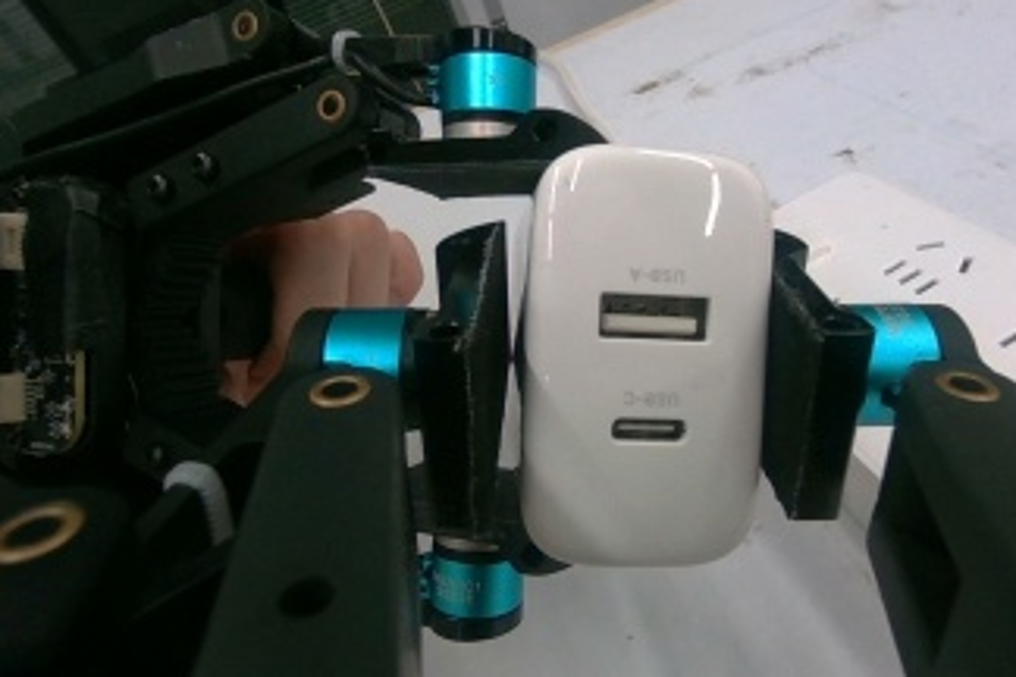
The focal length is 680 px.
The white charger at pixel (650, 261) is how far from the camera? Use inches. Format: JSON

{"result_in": 3.8}

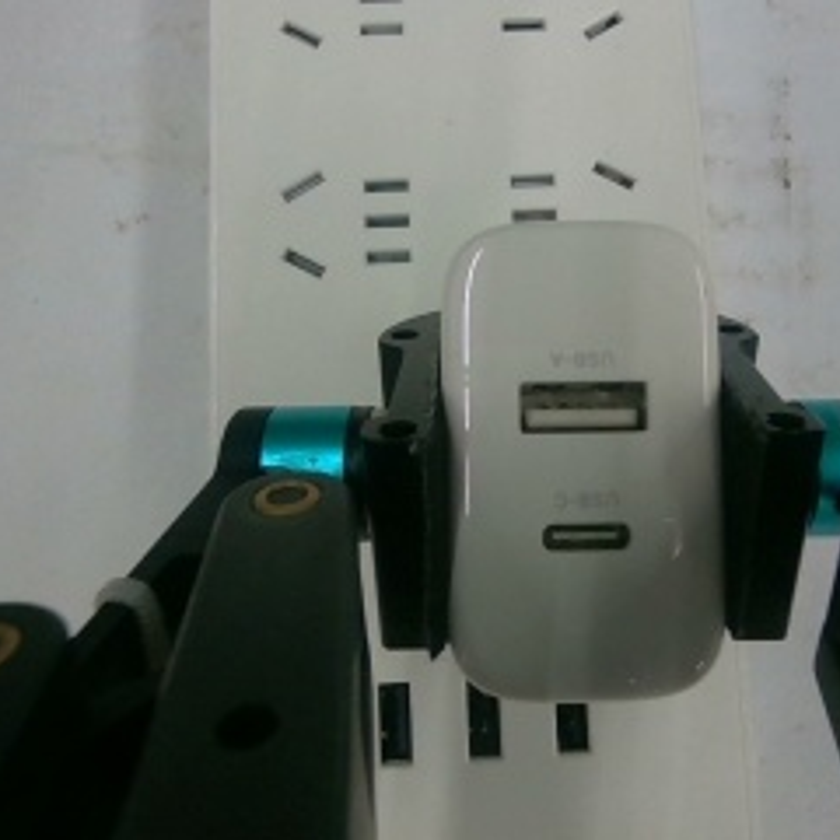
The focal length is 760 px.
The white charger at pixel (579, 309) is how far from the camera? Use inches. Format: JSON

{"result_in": 3.7}

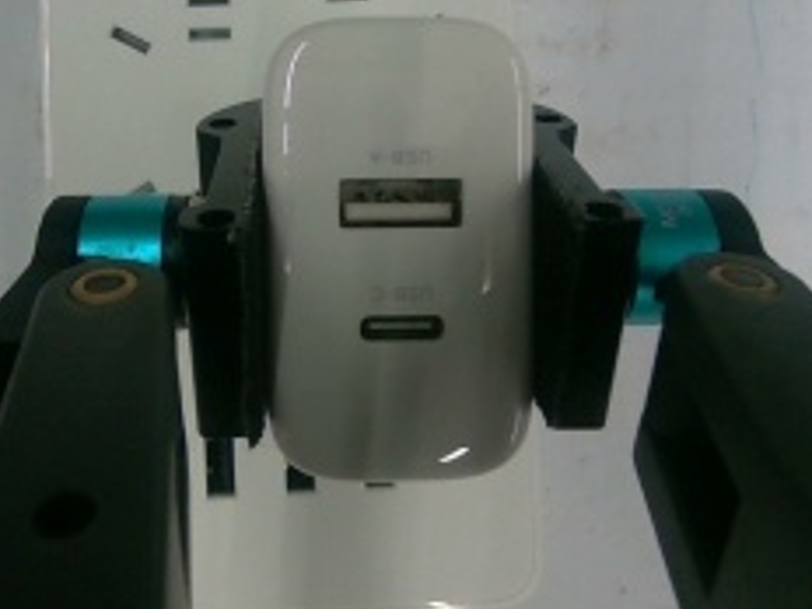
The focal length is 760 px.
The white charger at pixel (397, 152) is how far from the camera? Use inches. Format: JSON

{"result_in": 3.7}

